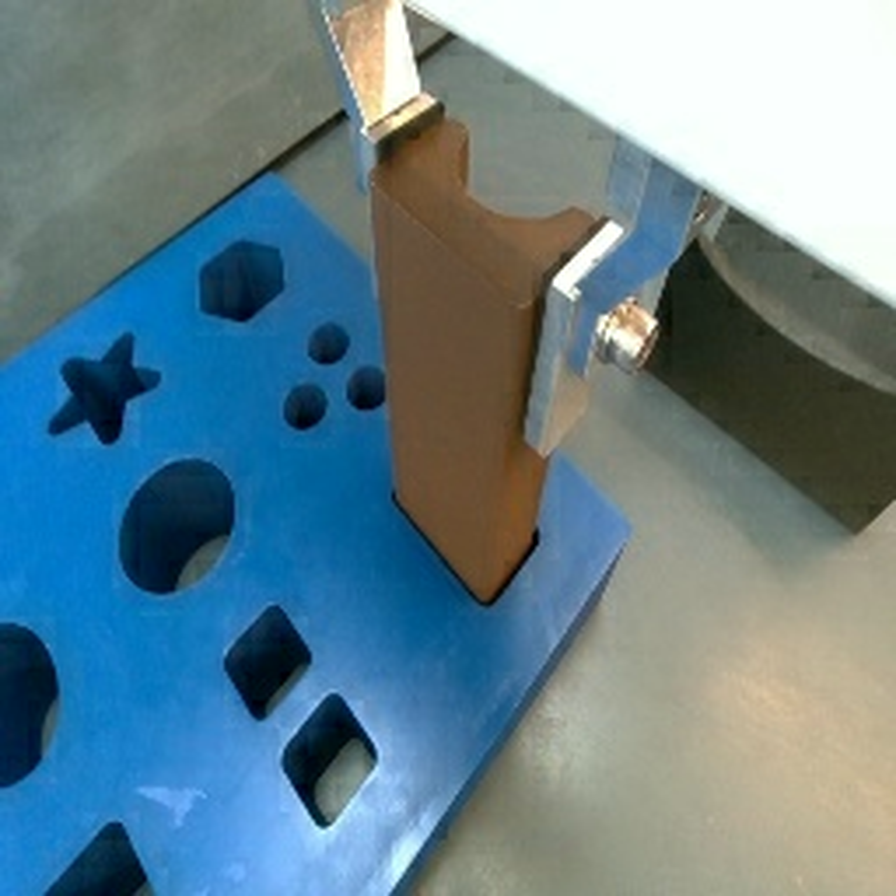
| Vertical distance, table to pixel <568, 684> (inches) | 0.0 |
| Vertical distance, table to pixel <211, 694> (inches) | 1.9 |
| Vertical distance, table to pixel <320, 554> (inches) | 1.9 |
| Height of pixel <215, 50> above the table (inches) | 2.0 |
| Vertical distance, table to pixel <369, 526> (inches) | 1.9 |
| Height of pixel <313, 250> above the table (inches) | 1.9 |
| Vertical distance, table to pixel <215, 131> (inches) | 1.0 |
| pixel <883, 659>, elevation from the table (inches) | 0.0 |
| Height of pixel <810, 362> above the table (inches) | 2.1 |
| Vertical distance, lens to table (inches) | 8.9 |
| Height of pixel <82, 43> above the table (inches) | 3.0 |
